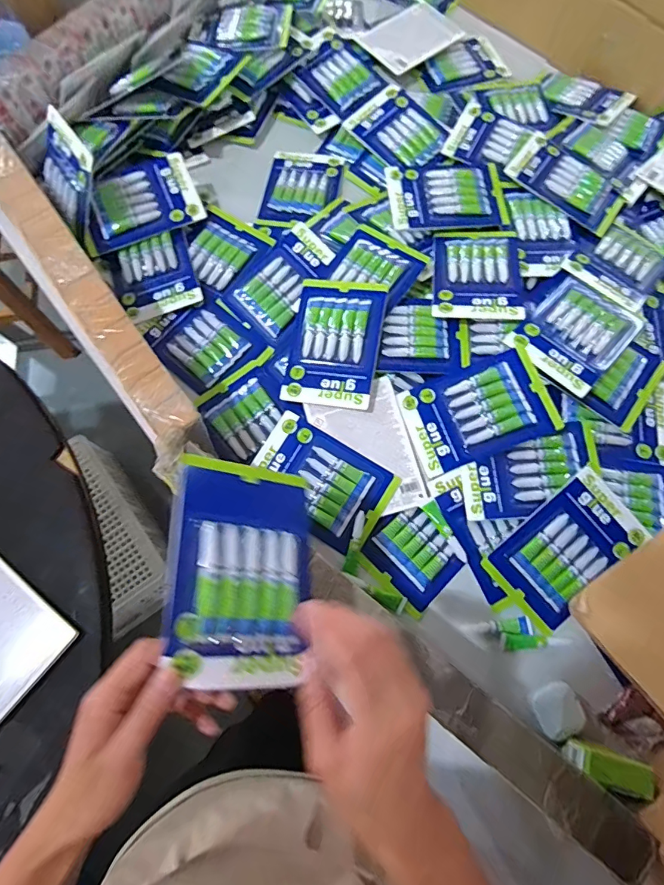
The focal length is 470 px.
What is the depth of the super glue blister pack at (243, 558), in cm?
36.3
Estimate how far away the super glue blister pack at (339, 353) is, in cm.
60.2
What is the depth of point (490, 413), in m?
0.57
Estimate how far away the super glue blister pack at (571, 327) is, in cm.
59.8
